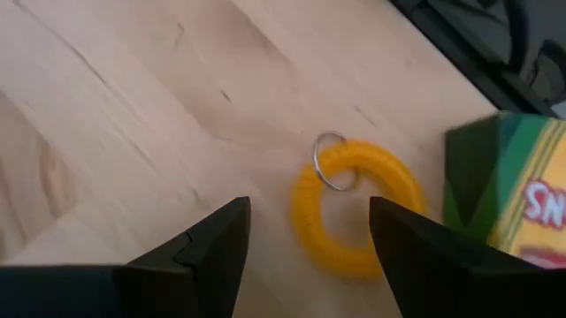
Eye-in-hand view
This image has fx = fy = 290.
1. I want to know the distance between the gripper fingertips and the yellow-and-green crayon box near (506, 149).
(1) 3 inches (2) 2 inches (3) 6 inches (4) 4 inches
1
